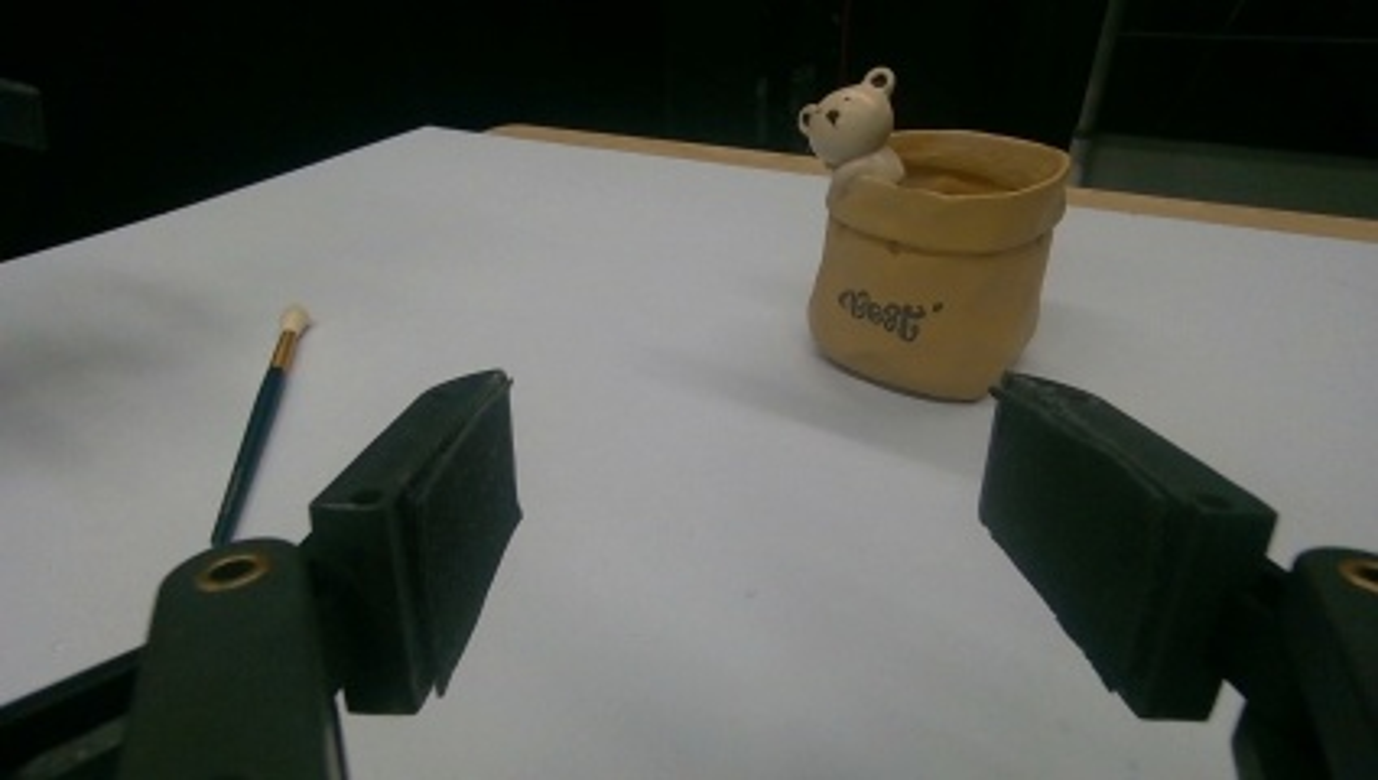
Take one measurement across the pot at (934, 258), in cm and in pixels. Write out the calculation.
Actual size ≈ 10.0 cm
Edge pixels: (876, 382), (940, 130)
Apparent size = √((940 − 876)² + (382 − 130)²) = 260 px
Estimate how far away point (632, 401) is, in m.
0.274
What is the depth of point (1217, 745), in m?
0.149
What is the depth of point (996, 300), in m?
0.230
